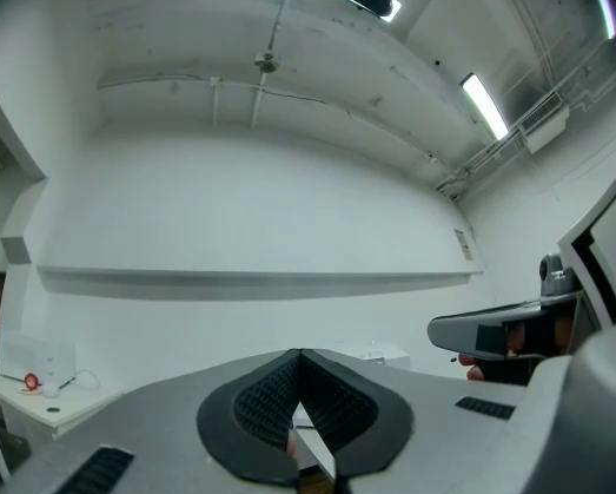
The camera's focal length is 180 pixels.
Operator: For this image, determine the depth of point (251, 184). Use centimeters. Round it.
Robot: around 133 centimeters
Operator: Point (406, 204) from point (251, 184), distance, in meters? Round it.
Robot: around 1.91 meters
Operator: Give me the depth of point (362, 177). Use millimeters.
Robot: around 1982 millimeters
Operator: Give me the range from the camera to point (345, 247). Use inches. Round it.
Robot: around 56 inches
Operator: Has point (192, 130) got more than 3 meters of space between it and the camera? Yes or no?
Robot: no
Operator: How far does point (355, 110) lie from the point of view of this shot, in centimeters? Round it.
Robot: around 178 centimeters
